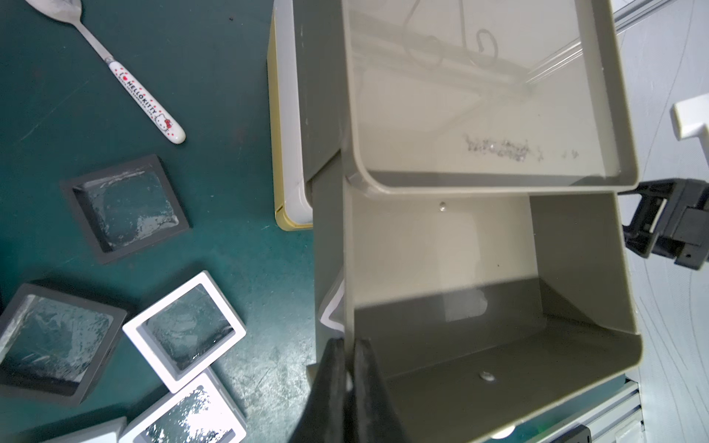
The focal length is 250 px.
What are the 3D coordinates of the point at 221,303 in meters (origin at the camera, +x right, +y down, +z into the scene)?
(-0.119, 0.076, 0.228)

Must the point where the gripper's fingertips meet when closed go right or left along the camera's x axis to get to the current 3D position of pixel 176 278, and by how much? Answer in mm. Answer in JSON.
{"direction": "left", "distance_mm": 162}

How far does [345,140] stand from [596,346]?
0.21 metres

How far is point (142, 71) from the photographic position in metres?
0.24

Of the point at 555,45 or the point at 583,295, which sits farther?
the point at 583,295

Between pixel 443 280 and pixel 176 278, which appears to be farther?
pixel 176 278

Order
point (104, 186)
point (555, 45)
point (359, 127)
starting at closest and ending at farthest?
1. point (359, 127)
2. point (555, 45)
3. point (104, 186)

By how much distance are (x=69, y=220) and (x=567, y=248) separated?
1.288ft

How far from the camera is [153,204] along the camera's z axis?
22.7 centimetres

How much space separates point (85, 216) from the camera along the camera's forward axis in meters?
0.20

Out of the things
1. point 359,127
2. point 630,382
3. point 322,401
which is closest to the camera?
point 322,401

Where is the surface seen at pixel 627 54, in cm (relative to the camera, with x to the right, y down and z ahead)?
(59.6, -32.4, 53.2)

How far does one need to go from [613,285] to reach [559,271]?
0.100 ft

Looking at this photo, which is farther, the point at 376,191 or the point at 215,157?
the point at 215,157

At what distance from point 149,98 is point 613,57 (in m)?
0.36

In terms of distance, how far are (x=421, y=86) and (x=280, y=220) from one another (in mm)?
177

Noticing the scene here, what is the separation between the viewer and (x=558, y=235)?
185mm

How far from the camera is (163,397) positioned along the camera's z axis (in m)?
0.21

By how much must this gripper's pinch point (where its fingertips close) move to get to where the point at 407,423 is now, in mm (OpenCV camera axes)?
(26, 40, 20)

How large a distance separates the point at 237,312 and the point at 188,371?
5.6cm

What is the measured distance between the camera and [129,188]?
0.726 feet

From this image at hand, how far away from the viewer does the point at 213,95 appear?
25.8 centimetres

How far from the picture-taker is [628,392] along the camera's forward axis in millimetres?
506

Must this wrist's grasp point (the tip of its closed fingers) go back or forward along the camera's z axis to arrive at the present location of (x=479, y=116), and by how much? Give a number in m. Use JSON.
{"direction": "forward", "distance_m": 0.020}

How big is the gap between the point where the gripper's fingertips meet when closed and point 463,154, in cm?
9.2

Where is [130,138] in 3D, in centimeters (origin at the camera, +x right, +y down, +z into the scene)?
(-20.2, -6.6, 22.7)

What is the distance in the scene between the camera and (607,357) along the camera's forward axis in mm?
149
